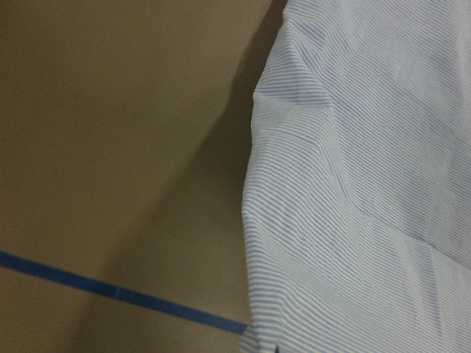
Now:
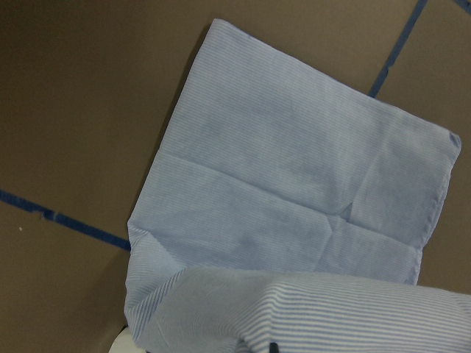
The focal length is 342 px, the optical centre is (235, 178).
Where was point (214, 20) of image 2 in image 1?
out of view
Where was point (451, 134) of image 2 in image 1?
out of view
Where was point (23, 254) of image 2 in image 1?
out of view
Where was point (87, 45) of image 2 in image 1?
out of view
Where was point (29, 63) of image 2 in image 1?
out of view
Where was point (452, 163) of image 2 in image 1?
out of view
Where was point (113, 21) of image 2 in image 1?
out of view
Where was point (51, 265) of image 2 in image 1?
out of view
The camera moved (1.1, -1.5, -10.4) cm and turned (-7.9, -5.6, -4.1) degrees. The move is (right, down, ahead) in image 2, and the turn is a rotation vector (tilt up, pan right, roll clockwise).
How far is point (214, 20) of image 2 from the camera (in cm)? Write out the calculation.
In image 1: out of view, so can't triangulate
Estimated depth: about 32.6 cm
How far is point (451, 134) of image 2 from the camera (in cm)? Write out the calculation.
In image 1: out of view, so can't triangulate
Estimated depth: about 37.0 cm
